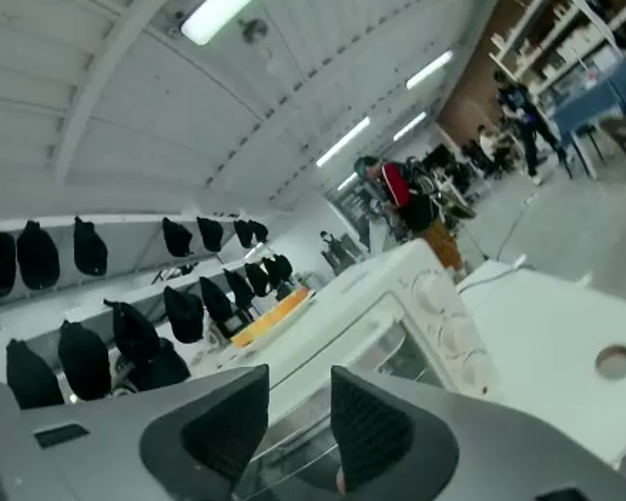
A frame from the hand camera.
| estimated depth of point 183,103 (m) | 1.54 |
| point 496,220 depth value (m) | 2.63 |
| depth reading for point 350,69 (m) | 2.31 |
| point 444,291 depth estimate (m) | 0.22 |
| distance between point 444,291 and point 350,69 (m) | 3.17 |
